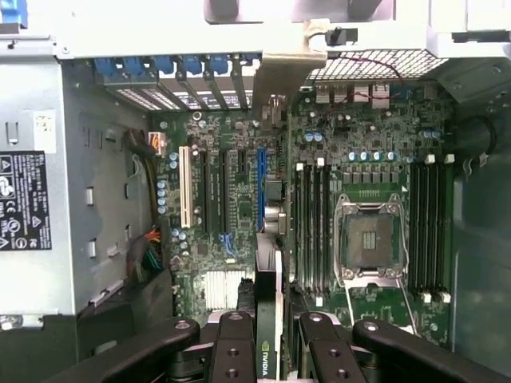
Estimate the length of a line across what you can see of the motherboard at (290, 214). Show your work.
True size ≈ 31.8 cm
Opposite edges: (159, 214), (451, 214)
Size in pixels = 451 − 159 = 292 px
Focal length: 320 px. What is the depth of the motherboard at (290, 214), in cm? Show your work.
Depth = focal length × true size ÷ size in pixels = 320 × 31.8 ÷ 292 = 34.8 cm
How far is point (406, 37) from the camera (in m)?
0.184
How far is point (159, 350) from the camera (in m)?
0.086
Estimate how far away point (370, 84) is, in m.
0.304
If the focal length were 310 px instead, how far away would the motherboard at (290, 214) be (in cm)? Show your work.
Depth = focal length × true size ÷ size in pixels = 310 × 31.8 ÷ 292 = 33.8 cm
